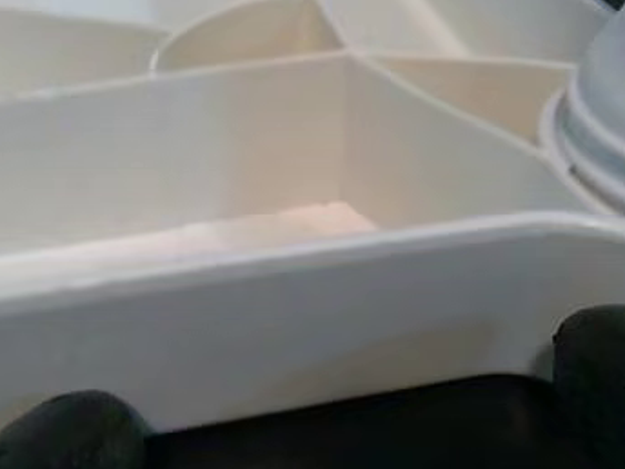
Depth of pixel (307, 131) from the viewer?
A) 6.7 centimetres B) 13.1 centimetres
B
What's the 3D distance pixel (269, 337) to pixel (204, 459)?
2.3 centimetres
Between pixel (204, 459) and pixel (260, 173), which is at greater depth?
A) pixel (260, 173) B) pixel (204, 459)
A
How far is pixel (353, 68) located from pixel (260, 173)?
2.4 centimetres
